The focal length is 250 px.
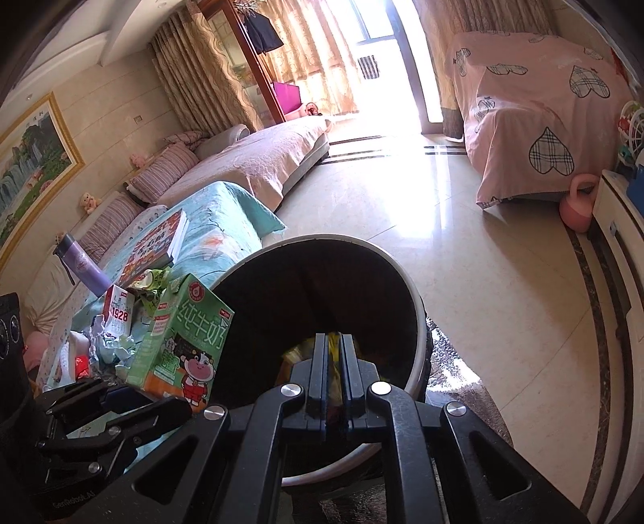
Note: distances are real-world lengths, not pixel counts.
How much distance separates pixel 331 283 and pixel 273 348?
4.28 inches

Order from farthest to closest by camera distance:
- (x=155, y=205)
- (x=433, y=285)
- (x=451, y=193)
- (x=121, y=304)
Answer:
(x=155, y=205) > (x=451, y=193) > (x=433, y=285) > (x=121, y=304)

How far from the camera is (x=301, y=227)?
1254 millimetres

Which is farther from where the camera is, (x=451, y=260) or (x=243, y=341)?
(x=451, y=260)

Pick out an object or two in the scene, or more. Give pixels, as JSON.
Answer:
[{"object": "blurred yellow scrap", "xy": [333, 343]}]

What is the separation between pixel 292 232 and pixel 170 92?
255.4 centimetres

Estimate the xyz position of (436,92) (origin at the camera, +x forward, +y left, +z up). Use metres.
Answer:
(1.397, -0.856, 1.430)

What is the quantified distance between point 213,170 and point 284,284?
1498mm

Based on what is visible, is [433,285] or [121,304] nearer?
[121,304]

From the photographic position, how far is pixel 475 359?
0.543 metres

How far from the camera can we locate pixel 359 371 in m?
0.091

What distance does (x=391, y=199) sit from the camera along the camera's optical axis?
46.78 inches

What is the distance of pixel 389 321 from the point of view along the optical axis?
20.2 centimetres

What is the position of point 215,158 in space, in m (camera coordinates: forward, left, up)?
(1.745, 0.931, 0.985)

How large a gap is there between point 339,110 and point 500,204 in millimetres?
2894

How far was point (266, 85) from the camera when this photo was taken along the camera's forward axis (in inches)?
70.60

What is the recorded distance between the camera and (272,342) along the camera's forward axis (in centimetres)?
27.6

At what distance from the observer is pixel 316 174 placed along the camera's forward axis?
5.540ft
